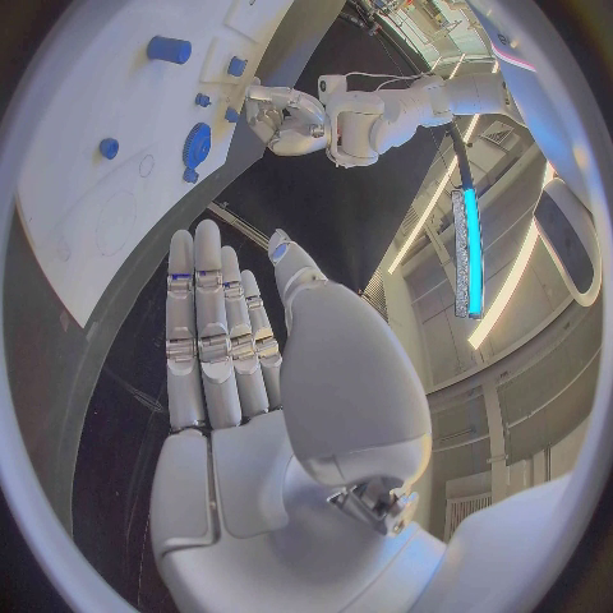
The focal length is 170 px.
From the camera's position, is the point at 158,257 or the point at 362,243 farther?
the point at 362,243

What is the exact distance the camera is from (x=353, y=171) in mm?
995

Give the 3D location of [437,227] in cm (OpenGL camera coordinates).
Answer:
(248.4, 113.3, -245.1)

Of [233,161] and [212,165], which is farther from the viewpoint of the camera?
[233,161]

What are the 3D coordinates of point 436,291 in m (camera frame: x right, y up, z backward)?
(2.300, 0.187, -2.414)

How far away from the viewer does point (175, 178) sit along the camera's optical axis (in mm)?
197

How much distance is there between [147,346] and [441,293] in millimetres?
3501

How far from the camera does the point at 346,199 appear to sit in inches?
43.74

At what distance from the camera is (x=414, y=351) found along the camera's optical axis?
217.3cm

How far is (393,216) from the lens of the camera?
1201 mm

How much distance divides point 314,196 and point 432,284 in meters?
2.554

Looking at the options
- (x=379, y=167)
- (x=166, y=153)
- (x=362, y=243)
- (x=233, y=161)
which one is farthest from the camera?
(x=362, y=243)

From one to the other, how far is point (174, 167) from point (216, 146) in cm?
12.6

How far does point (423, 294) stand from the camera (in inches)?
100.41

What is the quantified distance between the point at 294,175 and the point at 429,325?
2772mm

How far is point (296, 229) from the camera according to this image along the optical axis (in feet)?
3.903

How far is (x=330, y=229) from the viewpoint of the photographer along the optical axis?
121.6 cm

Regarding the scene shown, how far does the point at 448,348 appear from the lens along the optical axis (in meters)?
2.058

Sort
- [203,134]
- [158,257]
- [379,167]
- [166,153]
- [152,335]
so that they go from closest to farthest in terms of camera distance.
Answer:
[166,153], [203,134], [158,257], [152,335], [379,167]

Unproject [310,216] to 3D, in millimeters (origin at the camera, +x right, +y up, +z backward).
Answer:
(70, 501, -1153)

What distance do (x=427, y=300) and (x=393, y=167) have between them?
2.268 meters

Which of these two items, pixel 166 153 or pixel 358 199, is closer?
pixel 166 153

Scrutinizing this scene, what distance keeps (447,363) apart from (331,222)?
247.4 cm
